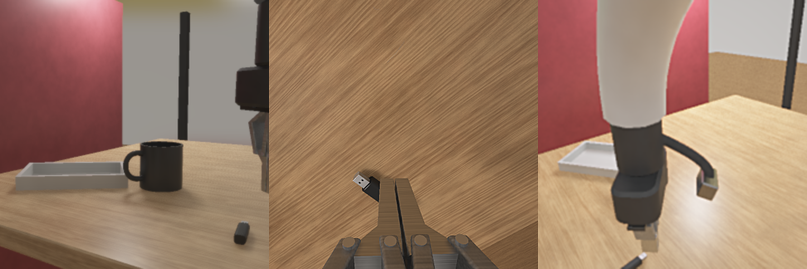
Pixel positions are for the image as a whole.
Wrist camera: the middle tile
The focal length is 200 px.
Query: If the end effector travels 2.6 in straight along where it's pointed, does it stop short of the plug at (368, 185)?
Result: No
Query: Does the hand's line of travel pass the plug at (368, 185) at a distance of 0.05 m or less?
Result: Yes
